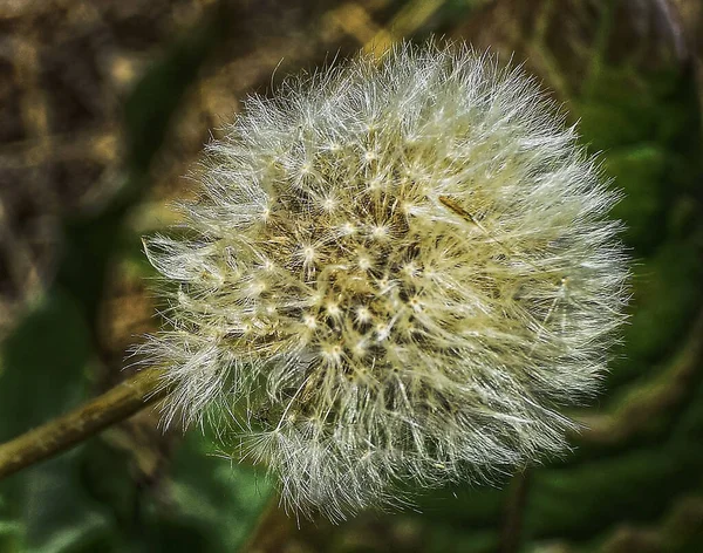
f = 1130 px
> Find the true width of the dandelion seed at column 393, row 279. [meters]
0.042 meters
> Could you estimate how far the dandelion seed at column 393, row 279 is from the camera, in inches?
3.7 inches
